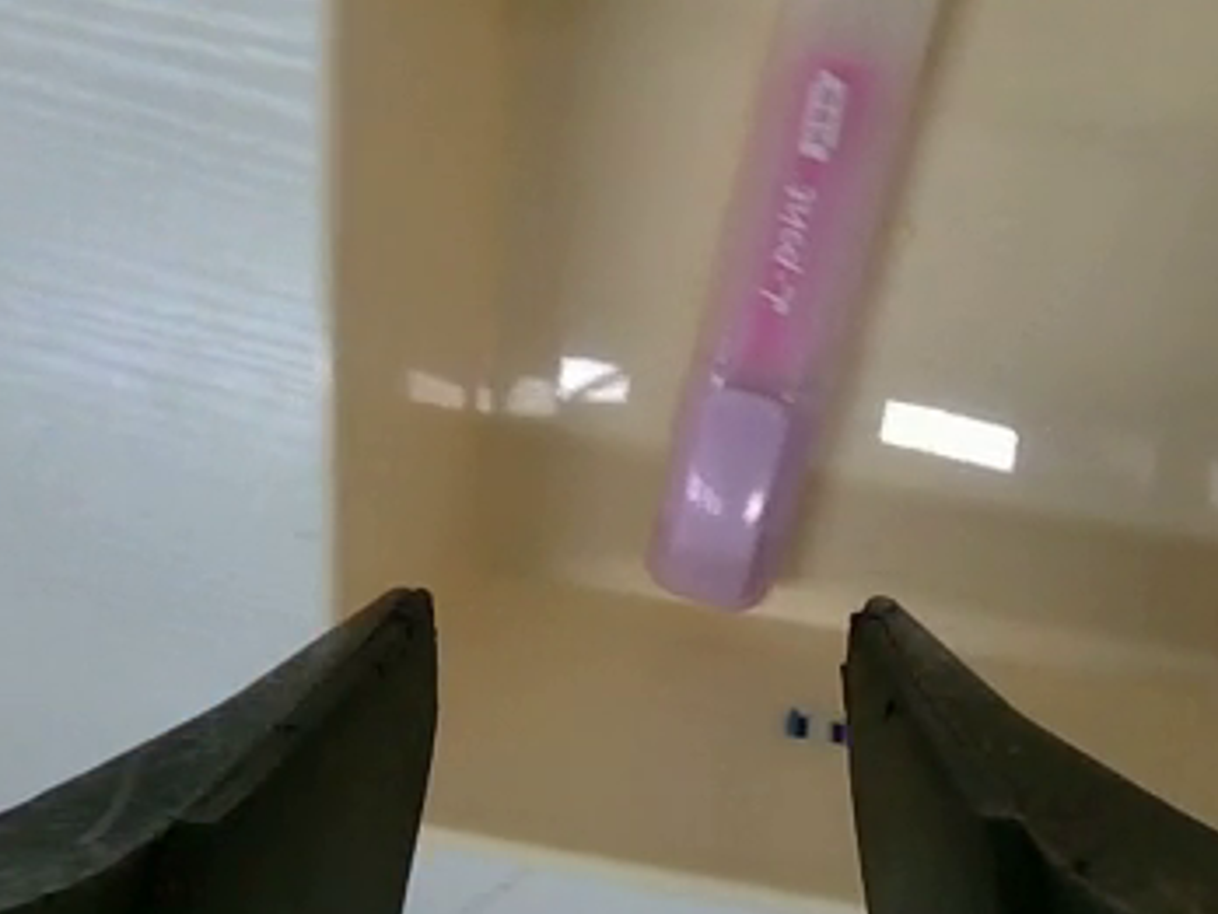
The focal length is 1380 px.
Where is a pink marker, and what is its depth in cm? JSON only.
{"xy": [792, 253], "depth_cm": 23.0}
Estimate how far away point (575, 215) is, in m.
0.235
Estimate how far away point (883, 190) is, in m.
0.226
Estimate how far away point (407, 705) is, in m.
0.136
